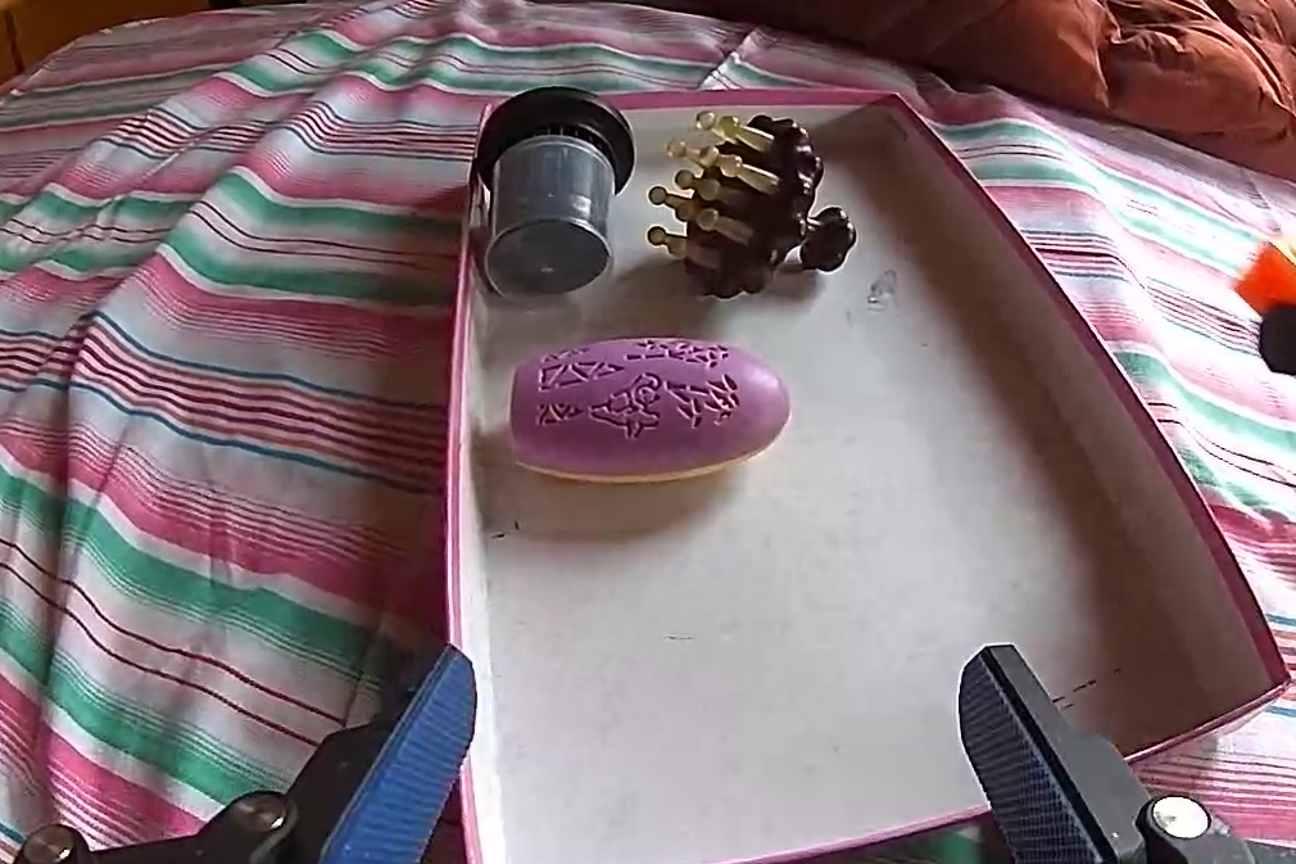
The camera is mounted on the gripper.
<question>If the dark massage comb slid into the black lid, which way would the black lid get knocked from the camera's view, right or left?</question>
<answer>left</answer>
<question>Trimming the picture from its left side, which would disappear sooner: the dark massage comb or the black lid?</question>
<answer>the black lid</answer>
